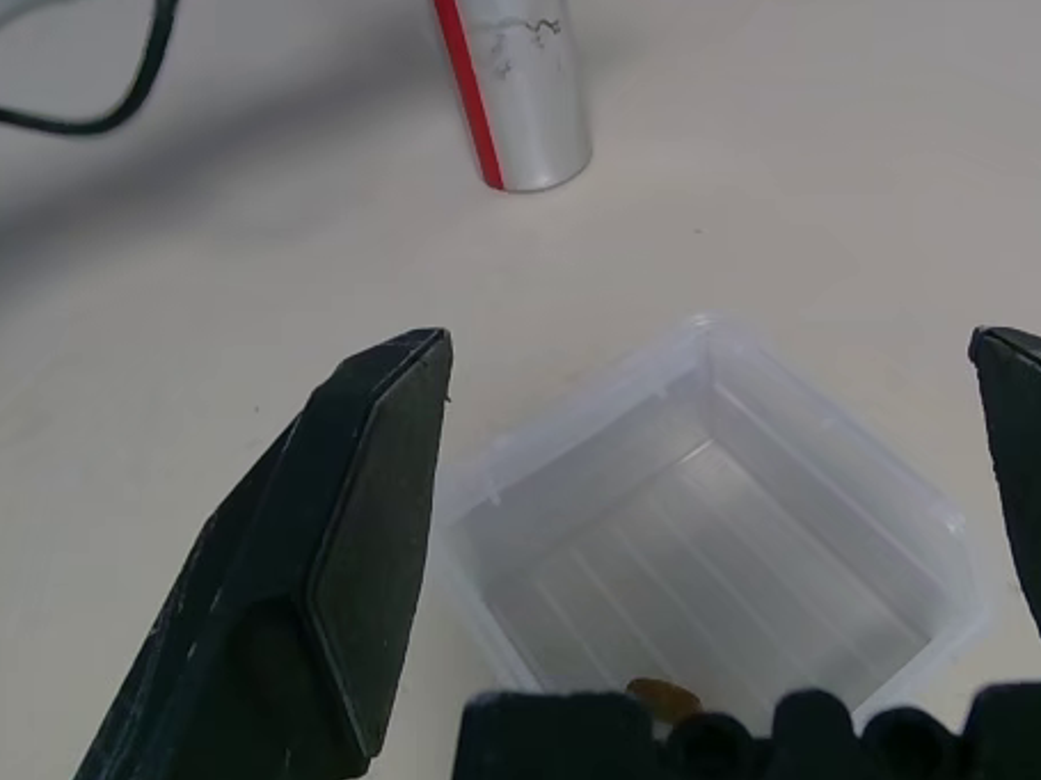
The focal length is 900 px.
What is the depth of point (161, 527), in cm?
29.0
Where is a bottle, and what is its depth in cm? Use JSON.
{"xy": [509, 40], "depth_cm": 35.1}
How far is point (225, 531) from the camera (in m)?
0.080
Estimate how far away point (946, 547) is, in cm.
23.5
